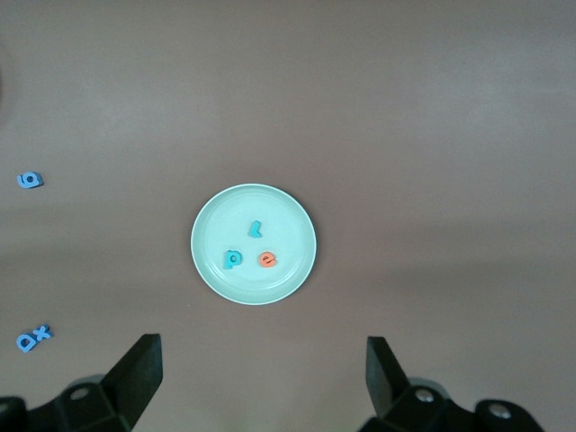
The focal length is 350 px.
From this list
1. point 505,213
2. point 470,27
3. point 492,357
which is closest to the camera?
point 470,27

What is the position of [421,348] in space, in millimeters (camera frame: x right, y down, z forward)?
(230, 230, 606)

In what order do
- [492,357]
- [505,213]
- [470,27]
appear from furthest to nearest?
1. [492,357]
2. [505,213]
3. [470,27]

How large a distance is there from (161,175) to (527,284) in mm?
635

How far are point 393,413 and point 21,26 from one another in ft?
2.291

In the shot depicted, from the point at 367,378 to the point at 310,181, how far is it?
43.2 cm

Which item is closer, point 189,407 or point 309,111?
point 309,111

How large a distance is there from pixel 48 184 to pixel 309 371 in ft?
1.781

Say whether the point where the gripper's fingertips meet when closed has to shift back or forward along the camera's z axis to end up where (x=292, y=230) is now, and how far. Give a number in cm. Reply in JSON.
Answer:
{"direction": "forward", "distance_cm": 40.3}

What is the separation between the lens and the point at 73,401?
0.101 m

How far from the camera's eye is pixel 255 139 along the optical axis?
0.547 meters

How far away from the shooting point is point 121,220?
0.575 meters

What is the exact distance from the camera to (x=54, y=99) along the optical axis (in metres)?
0.540

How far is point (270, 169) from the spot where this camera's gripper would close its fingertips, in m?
0.415

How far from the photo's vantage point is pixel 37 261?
1.935 ft

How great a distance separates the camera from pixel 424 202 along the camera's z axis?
561mm

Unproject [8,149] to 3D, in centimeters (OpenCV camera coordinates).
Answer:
(-45.4, -10.9, 55.6)

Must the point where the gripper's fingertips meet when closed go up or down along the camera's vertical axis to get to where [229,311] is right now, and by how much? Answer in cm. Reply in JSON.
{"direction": "down", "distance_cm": 10.3}

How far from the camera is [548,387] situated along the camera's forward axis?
2.018ft

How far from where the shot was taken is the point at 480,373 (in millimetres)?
612

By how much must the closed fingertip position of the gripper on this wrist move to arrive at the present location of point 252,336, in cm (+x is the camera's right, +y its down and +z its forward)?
(-5.5, 14.8, 44.4)

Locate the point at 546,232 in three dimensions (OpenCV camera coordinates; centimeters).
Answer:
(42.1, 2.5, 56.6)

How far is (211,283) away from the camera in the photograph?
0.573 metres

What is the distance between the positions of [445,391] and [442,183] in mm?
375

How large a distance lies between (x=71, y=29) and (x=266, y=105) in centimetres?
31.6

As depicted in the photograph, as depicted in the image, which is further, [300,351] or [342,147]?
[300,351]
